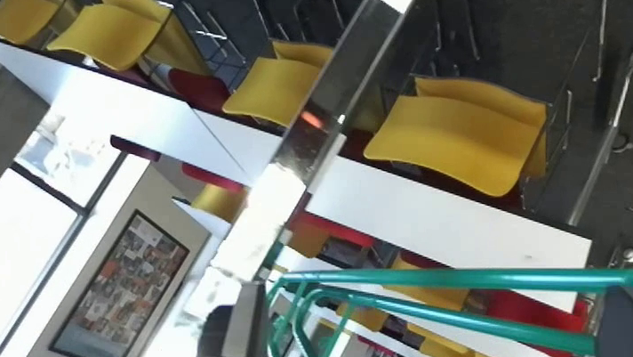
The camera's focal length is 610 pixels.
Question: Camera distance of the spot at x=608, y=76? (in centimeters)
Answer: 222.6

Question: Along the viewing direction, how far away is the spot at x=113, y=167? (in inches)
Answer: 190.5

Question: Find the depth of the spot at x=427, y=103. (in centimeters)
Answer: 193.8

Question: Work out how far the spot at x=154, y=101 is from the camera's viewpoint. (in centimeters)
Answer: 257.9

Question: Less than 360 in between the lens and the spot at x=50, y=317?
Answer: Yes

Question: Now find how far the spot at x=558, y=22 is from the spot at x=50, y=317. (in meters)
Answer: 3.871

